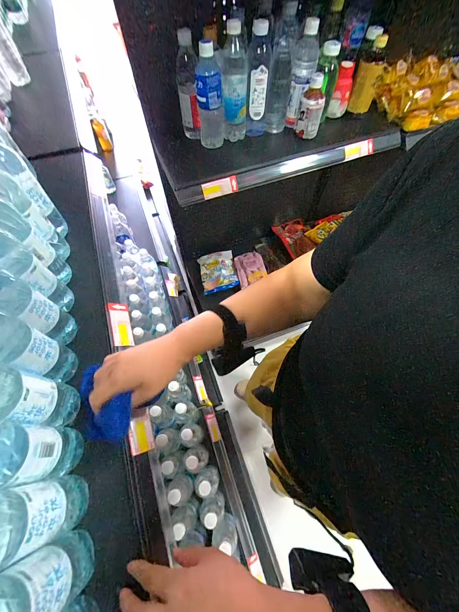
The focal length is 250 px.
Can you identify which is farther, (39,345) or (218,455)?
(218,455)

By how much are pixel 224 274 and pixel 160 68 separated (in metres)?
0.713

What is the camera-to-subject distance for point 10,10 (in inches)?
43.65

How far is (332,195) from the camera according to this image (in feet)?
3.675

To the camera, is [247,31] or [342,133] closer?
[247,31]

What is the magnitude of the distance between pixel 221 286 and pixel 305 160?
0.595 m

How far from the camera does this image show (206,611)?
0.246m

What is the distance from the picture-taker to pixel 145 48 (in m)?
0.577

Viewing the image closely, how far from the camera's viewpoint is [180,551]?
0.321m

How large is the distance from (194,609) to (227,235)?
113.1 centimetres

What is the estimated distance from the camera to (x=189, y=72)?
59.1cm

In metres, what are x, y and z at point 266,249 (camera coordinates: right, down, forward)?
(0.179, -0.269, 1.213)

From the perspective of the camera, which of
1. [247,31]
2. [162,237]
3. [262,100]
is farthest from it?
[162,237]

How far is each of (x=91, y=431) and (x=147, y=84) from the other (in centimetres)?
80.2

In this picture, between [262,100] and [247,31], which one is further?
[262,100]

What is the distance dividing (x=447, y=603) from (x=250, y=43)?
0.934 m

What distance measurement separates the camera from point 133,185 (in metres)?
1.600

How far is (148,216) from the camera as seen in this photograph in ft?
5.403

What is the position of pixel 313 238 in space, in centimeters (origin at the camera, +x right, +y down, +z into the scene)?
(40.3, -32.4, 120.7)

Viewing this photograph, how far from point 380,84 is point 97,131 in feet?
5.095

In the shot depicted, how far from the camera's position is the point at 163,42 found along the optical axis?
0.551 meters

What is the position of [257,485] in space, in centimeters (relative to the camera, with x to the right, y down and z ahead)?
(14.3, 89.9, 126.8)

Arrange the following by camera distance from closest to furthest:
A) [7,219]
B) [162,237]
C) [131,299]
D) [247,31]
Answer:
[7,219] < [247,31] < [131,299] < [162,237]
